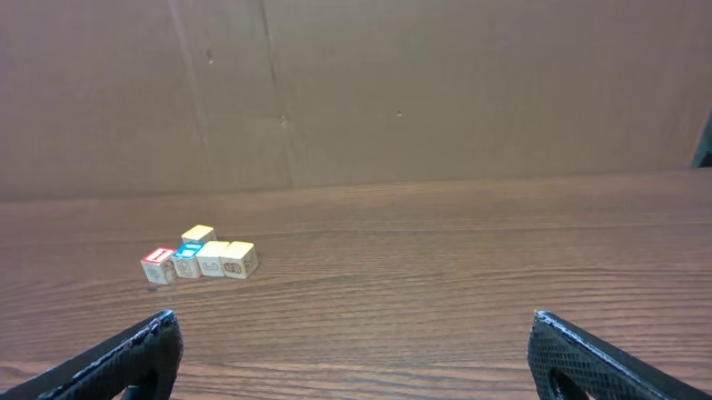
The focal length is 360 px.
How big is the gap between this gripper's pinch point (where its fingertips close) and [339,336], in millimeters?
253

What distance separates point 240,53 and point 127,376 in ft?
1.854

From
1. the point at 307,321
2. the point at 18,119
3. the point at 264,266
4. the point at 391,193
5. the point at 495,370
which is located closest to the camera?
the point at 495,370

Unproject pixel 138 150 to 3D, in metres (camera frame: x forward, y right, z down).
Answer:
(0.651, -0.389, -0.087)

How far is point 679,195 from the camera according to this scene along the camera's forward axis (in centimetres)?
50.2

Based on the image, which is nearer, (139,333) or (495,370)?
(139,333)

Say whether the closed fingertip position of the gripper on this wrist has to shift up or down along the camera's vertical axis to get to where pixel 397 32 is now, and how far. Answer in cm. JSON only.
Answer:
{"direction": "up", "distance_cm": 27.7}

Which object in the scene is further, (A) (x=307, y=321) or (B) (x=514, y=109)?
(B) (x=514, y=109)

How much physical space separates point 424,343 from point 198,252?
10.83 inches

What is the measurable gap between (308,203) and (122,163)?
1.226 feet

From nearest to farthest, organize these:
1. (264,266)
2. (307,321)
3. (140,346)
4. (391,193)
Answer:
(140,346) → (307,321) → (264,266) → (391,193)

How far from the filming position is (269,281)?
41.2 cm

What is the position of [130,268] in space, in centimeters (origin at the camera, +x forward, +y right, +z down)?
(46.2, -28.6, 9.0)

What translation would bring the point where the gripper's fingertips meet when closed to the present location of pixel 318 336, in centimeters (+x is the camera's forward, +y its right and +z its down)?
(23.8, -3.1, 9.3)

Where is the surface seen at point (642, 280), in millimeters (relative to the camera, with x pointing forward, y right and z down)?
(357, 290, 82)

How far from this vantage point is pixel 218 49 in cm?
55.7

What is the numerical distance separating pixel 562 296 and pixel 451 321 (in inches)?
4.54

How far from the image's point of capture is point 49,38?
578 millimetres

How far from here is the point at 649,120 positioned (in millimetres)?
547

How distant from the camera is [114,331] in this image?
0.360 metres

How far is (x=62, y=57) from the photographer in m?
0.590

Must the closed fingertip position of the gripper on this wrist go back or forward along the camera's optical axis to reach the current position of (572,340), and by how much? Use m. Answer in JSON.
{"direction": "back", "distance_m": 0.018}

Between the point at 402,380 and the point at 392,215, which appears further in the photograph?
the point at 392,215

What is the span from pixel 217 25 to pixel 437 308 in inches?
19.91

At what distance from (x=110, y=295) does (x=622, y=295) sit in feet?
1.789

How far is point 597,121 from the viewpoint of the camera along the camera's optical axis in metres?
0.555

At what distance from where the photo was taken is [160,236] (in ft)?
1.744
